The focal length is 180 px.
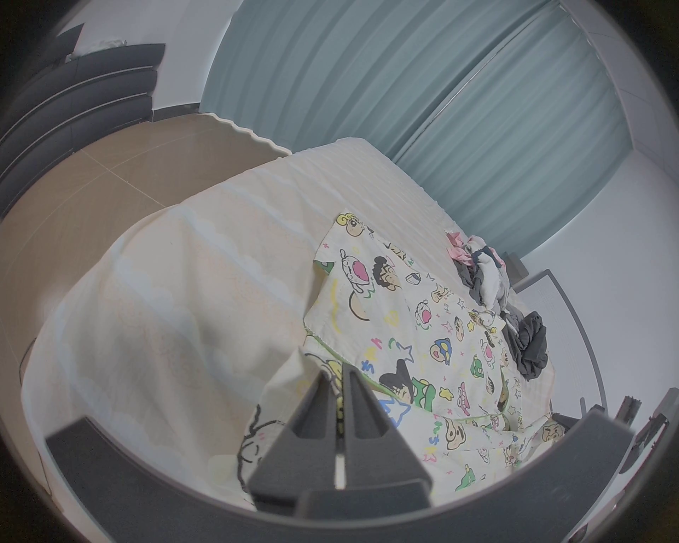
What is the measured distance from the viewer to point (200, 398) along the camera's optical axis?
0.251 ft

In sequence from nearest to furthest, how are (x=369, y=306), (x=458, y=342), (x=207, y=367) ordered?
(x=207, y=367)
(x=369, y=306)
(x=458, y=342)

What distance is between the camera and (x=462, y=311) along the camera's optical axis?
1.063 ft

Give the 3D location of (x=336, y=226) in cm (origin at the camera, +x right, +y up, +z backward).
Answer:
(-0.4, 6.5, -25.6)

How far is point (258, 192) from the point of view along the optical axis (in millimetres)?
214

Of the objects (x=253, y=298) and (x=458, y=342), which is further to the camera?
(x=458, y=342)

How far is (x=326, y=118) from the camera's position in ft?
3.50

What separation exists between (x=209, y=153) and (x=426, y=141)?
4.597 feet

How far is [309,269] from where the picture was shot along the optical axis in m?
0.18

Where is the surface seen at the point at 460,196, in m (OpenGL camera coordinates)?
(0.971, 0.606, -1.242)

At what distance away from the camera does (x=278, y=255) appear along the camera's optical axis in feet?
0.57

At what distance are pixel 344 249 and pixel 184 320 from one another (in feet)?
0.61

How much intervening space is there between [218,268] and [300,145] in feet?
4.86

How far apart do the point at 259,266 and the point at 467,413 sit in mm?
317

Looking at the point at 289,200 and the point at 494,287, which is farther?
the point at 494,287

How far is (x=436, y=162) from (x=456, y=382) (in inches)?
56.12

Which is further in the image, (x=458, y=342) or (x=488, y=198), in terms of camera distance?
(x=488, y=198)

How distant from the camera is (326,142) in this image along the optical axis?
1.19m

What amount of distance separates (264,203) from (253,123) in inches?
61.09

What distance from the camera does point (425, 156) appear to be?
1106 millimetres

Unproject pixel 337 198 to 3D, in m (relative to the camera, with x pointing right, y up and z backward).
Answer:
(-0.003, 0.131, -0.317)

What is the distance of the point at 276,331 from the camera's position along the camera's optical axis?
0.13m

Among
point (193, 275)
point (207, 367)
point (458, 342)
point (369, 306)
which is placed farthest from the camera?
point (458, 342)
